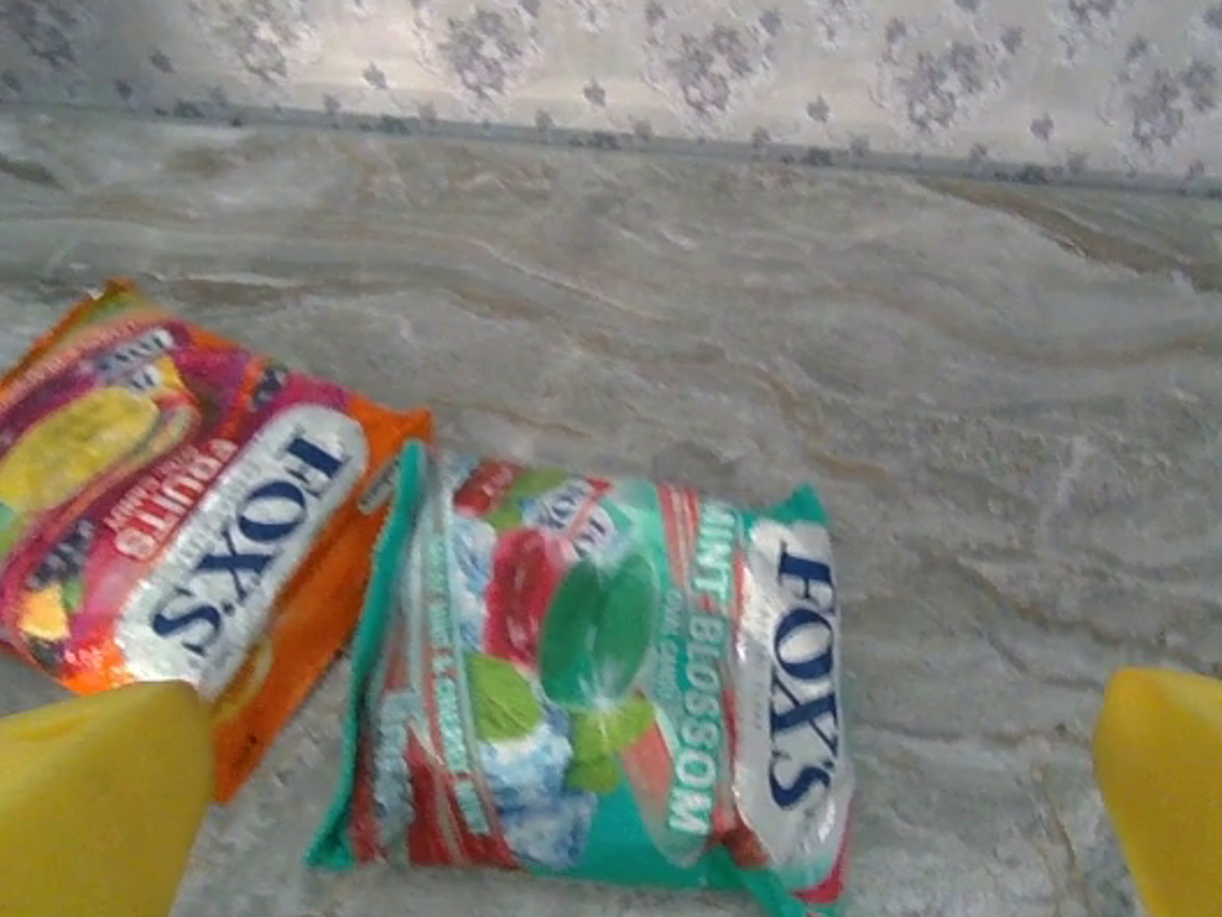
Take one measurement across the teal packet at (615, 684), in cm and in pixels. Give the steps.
Physical span ~ 13.7 cm
Edges: (354, 649), (841, 715)
Apparent span = sqrt((841 - 354)**2 + (715 - 649)**2) = 491 px
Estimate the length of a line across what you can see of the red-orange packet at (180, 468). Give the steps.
Physical span ~ 11.9 cm
Edges: (54, 676), (253, 351)
Apparent span = sqrt((253 - 54)**2 + (676 - 351)**2) = 381 px
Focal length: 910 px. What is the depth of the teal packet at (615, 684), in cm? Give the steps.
Distance = focal length * physical span / apparent span = 910 * 13.7 / 491 = 25.4 cm
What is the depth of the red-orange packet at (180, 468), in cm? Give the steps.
Distance = focal length * physical span / apparent span = 910 * 11.9 / 381 = 28.4 cm
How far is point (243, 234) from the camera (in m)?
0.409
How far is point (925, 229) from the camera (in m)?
0.428
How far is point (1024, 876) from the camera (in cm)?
24.8
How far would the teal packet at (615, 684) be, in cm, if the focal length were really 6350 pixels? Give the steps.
Distance = focal length * physical span / apparent span = 6350 * 13.7 / 491 = 177.2 cm
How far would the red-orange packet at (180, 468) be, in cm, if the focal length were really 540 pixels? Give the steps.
Distance = focal length * physical span / apparent span = 540 * 11.9 / 381 = 16.9 cm
